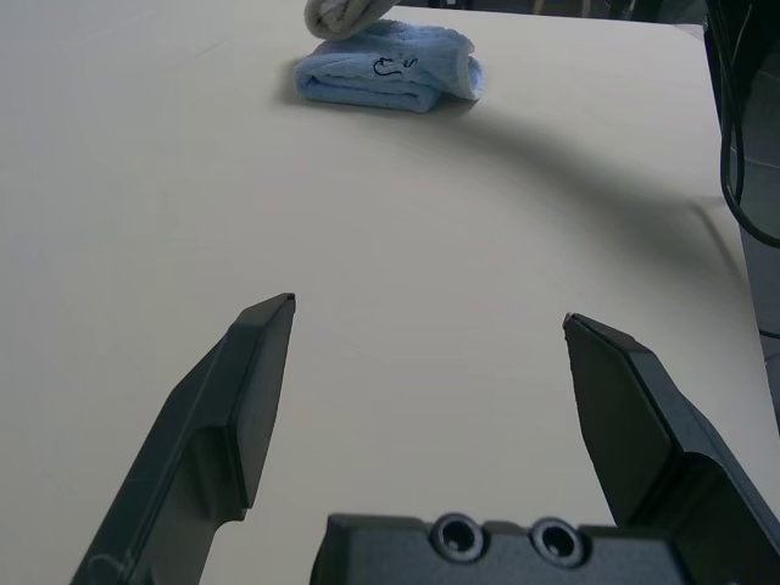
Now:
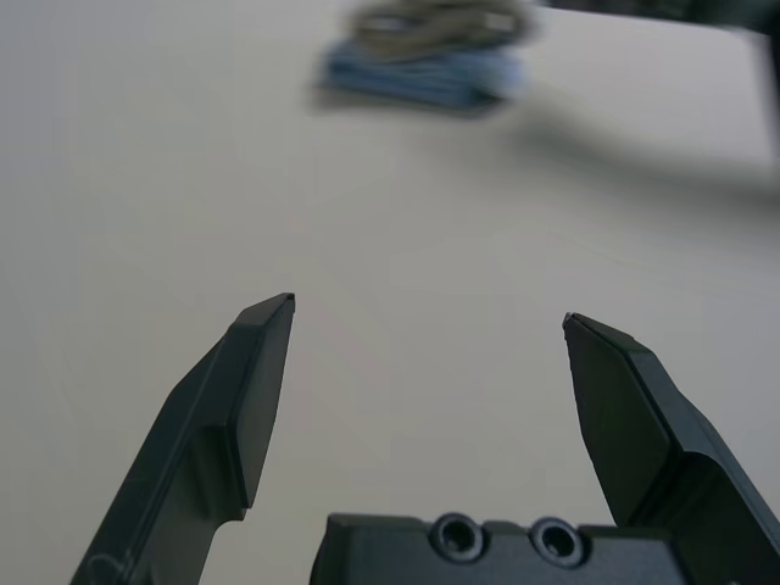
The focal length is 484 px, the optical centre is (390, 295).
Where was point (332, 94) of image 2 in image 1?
[300, 106]
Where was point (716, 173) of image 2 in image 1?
[670, 164]
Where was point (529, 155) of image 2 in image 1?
[495, 155]
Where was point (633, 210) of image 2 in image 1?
[594, 202]
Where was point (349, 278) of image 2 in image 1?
[327, 282]
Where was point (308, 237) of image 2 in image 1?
[286, 244]
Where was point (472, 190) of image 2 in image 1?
[441, 191]
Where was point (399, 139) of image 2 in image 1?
[369, 146]
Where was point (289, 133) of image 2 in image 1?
[262, 145]
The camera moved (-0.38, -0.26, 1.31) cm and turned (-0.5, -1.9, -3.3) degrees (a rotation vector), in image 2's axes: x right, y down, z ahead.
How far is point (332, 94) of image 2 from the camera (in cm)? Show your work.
In image 1: (300, 106)
Lens distortion: small
With the camera's turn undone = (300, 106) rotated by (0.5, 1.9, 3.3) degrees = (327, 98)
Shift in x = 327 − 332 = -5 px, too small to triangulate
Depth by eye ≈ 45.2 cm
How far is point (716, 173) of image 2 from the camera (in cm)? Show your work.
In image 1: (670, 164)
Lens distortion: small
With the camera's turn undone = (670, 164) rotated by (0.5, 1.9, 3.3) degrees = (700, 174)
Shift in x = 700 − 716 = -16 px
Pixels from centre = 700 − 390 = 310 px
Depth = (focal length × move right − pixels from centre × move ahead) ÷ shift = (484 × (-0.38) − 310 × 1.31) ÷ (-16) = (-183.92 − 406.1) ÷ (-16) = -590.02 ÷ (-16) = 36.9 cm
